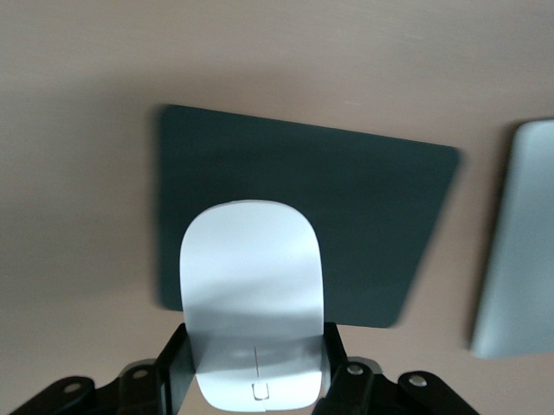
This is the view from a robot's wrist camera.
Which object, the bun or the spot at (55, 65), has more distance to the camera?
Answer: No bun in this image.
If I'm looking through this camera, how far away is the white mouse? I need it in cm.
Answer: About 13.7 cm.
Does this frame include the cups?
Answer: Nope.
